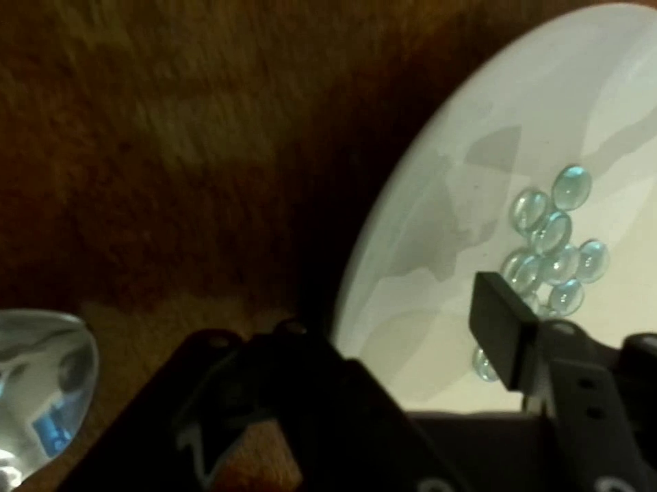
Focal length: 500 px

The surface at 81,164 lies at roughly 120 millimeters from the camera.
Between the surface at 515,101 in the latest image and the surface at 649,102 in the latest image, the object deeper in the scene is the surface at 649,102 in the latest image.
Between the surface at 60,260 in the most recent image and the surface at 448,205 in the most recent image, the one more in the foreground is the surface at 60,260 in the most recent image.
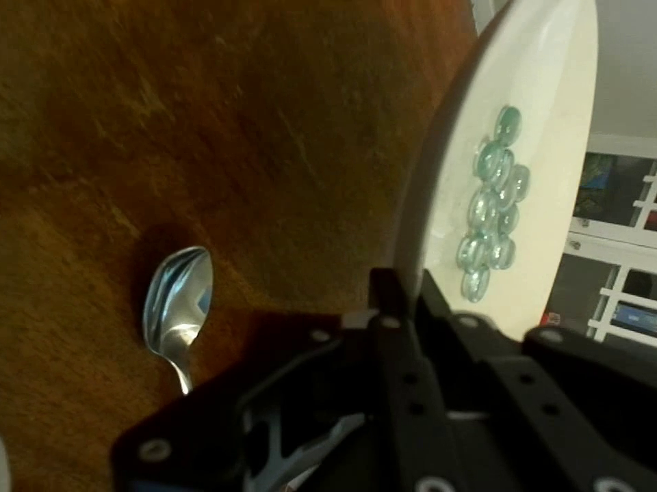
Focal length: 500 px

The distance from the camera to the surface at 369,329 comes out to 126 millimeters.
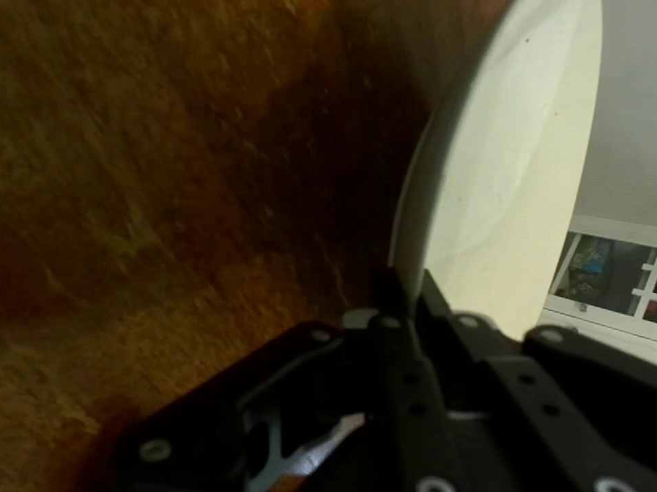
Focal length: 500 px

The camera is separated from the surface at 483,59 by 152 millimeters.
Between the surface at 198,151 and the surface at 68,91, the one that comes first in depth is the surface at 68,91.
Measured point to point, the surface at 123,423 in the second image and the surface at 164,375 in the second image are 30 millimeters apart.
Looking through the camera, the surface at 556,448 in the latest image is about 78 millimeters away.
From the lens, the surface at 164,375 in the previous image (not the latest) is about 255 millimeters away.
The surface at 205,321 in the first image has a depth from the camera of 153 millimeters.
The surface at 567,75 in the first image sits 158 millimeters from the camera.
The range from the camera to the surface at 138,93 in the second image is 210 millimeters.
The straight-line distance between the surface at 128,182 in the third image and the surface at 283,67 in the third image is 69 millimeters.
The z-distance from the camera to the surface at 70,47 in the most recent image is 117 millimeters.
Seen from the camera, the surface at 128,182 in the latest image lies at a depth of 136 millimeters.
